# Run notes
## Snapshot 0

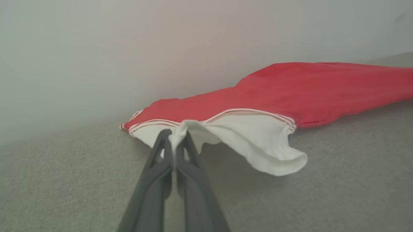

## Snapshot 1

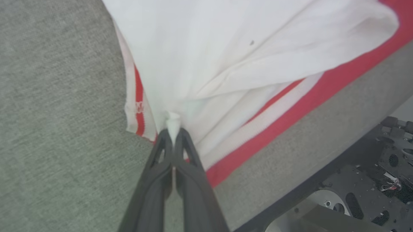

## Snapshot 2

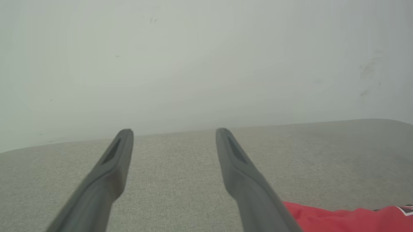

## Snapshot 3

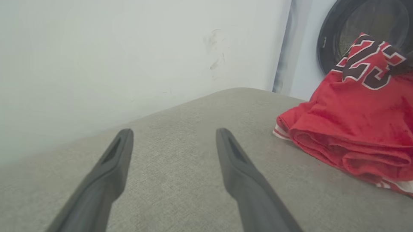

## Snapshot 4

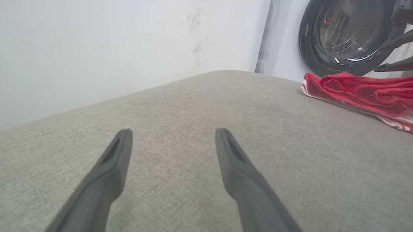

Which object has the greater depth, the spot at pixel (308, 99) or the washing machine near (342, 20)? The washing machine near (342, 20).
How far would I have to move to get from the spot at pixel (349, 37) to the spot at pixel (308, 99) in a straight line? 33.4 in.
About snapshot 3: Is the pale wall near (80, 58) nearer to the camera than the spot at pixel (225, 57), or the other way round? The pale wall near (80, 58).
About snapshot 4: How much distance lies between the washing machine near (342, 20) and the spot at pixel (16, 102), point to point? 47.2 in.
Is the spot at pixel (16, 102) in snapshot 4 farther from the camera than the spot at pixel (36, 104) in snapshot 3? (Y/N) N.
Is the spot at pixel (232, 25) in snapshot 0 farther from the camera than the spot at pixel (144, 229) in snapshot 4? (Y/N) Y.
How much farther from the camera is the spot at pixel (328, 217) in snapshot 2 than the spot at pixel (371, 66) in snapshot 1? 3.0 in.
